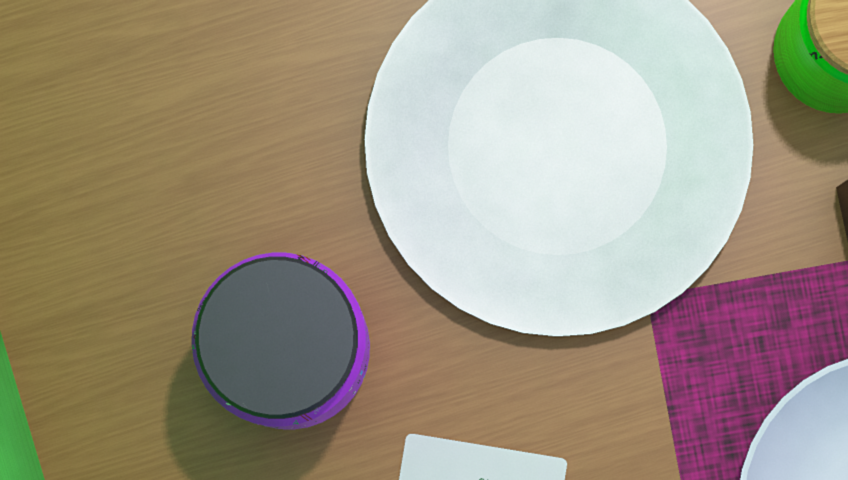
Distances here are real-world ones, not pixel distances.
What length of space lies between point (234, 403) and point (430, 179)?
18.8 centimetres

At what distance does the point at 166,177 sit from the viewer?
1341 millimetres

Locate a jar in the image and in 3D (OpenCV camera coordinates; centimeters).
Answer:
(280, 341), at (-6.9, 4.9, 121.5)

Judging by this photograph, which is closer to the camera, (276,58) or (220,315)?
(220,315)

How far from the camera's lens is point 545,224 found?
1.335m

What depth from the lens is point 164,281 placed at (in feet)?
4.385

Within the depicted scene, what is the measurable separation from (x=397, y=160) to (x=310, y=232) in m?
0.061

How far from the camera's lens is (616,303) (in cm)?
131.8

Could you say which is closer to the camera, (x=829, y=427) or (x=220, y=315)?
(x=220, y=315)

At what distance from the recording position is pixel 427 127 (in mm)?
1335

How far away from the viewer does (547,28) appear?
134.2 cm

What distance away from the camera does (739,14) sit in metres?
1.349

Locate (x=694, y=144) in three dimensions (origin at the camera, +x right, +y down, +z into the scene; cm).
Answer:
(14.3, -5.1, 133.3)

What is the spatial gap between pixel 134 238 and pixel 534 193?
21.4cm

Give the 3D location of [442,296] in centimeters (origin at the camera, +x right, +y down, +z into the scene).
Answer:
(1.0, 3.0, 133.5)

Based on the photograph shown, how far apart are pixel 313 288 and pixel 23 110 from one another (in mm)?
225

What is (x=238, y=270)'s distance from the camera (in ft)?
3.998

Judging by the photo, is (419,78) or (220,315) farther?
(419,78)
